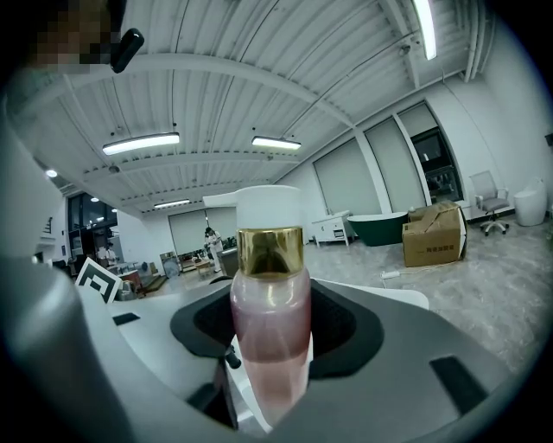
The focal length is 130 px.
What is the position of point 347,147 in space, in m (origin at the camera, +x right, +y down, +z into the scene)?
(1.867, -1.851, 2.952)

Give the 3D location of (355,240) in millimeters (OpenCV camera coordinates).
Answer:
(2084, 594, 3131)

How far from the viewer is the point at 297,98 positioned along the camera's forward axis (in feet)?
5.60

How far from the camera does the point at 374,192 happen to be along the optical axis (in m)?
2.70

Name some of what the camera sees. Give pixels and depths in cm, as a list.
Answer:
- bottle (269,333): 6.8 cm

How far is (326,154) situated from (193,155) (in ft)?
11.33

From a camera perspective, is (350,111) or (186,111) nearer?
(186,111)

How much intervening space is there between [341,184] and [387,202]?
1.28 m

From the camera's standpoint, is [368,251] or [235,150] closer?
[368,251]

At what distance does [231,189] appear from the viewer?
15.870 ft

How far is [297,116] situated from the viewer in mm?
2168

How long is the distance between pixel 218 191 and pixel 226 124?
3138 mm

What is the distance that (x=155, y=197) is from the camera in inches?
128.85

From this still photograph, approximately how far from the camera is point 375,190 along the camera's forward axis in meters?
2.68

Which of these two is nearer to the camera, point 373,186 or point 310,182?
point 373,186

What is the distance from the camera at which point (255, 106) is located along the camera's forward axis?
171.7 cm

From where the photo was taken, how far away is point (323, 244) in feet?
12.28

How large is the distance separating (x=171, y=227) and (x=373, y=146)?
7025mm
